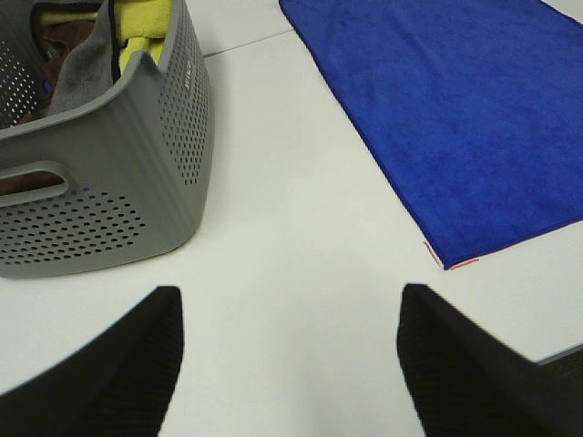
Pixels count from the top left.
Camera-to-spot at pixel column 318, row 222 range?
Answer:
17.9 inches
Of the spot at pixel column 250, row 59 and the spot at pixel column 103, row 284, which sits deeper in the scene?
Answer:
The spot at pixel column 250, row 59
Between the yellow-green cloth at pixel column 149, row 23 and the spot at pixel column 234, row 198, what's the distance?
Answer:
8.1 inches
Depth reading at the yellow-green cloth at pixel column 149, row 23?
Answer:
18.8 inches
